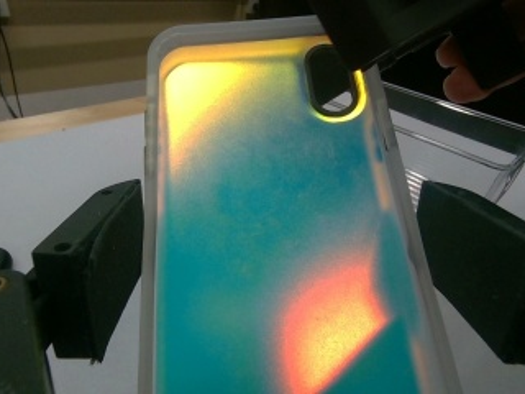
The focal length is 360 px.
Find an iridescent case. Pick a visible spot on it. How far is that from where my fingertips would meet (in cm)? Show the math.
Where the fingertips would meet: pixel (274, 203), depth: about 11.2 cm
Iridescent case: pixel (287, 297), depth: about 8.2 cm
Forward = object depth - fingertip depth = 8.2 - 11.2 = -3.0 cm
Right of the fingertips: about 0.0 cm
Down from the fingertips: about 2.1 cm
Total distance = sqrt(forward^2 + right^2 + down^2) = sqrt((-3.0)^2 + 0.0^2 + 2.1^2) = 3.7 cm
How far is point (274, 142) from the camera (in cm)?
9.6
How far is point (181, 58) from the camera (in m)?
0.106
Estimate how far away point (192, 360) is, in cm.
7.7
